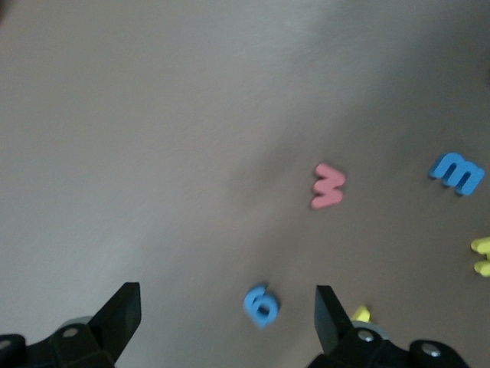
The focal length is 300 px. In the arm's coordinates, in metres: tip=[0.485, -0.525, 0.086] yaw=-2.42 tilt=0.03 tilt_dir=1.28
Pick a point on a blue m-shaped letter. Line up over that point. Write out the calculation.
Blue m-shaped letter: pixel (456, 172)
Going straight down, the gripper lands at: (238, 247)
Offset right in the picture ~ 0.180 m
Offset up in the picture ~ 0.063 m
Picture right, in the arm's axes = (cos(yaw), sin(yaw)) = (cos(-2.42), sin(-2.42)) = (-0.751, -0.661)
Picture up, in the arm's axes = (-sin(yaw), cos(yaw)) = (0.661, -0.751)
Move = offset right * picture right + offset up * picture up = 0.180 * (-0.751, -0.661) + 0.063 * (0.661, -0.751) = (-0.094, -0.166) m
Target = tip + move = (0.485, -0.525) + (-0.094, -0.166) = (0.391, -0.691) m
Distance to move = sqrt((-0.094)**2 + (-0.166)**2) = 0.191 m
Lined up before moving (within 0.02 m)? 0.191 >= 0.02, so no
